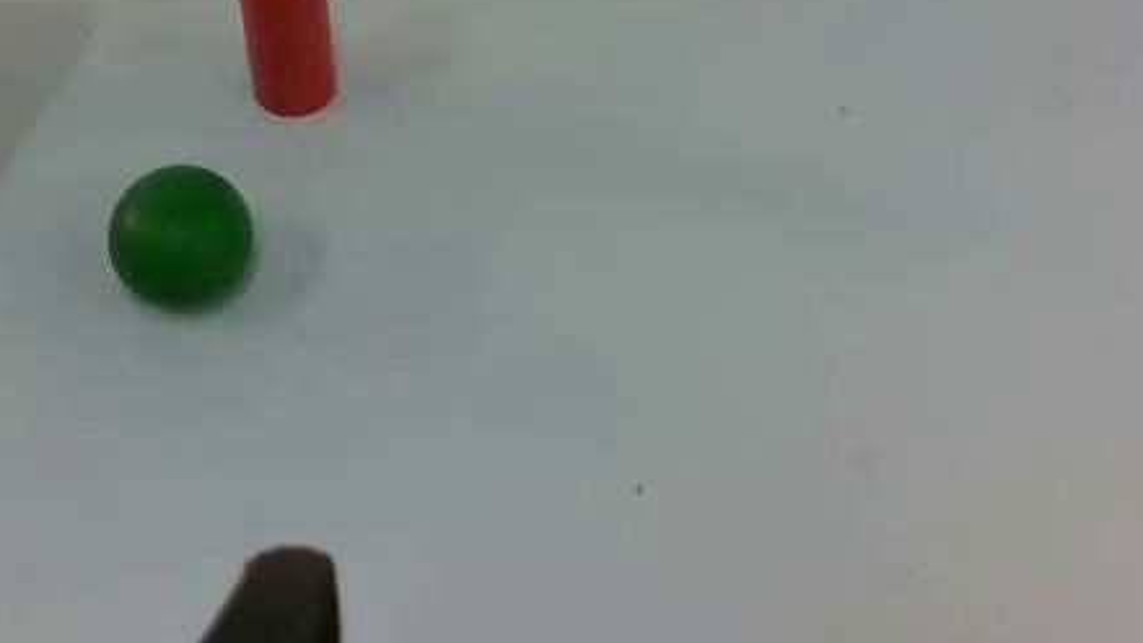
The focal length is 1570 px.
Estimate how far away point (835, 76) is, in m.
0.551
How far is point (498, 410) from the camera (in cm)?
46.5
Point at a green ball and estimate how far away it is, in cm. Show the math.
Location: (182, 229)
Opposite edges: (110, 237), (252, 237)
Size in the image = 252 − 110 = 142 px
Physical size ≈ 4.3 cm
Depth = focal length × physical size / size in the image = 1570 × 4.3 / 142 = 47.5 cm
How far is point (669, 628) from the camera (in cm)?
41.9
